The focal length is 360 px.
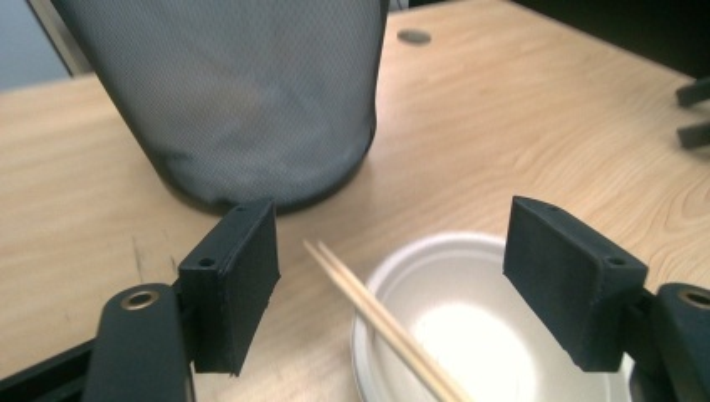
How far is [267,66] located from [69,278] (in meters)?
0.19

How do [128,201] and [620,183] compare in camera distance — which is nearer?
[128,201]

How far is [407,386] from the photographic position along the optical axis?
202mm

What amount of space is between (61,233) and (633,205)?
17.82 inches

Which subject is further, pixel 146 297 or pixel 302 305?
pixel 302 305

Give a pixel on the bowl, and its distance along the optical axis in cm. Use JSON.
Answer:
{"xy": [468, 334], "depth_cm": 22.2}

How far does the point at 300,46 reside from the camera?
0.622ft

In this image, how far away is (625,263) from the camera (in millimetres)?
68

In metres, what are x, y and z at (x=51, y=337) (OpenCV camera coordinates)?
(-0.176, 0.079, 0.209)

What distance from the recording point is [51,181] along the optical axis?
0.29 metres

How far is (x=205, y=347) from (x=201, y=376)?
15.5 centimetres

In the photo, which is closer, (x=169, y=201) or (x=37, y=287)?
(x=37, y=287)

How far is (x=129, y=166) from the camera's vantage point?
0.31m

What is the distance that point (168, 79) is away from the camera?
0.19 m

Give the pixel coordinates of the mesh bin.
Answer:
(243, 92)

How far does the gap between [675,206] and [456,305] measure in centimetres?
23.6

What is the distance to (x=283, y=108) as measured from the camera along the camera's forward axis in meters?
0.21

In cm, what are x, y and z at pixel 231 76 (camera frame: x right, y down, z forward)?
(-6.5, -6.5, 18.9)

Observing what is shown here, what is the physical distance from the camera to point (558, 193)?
31.5cm
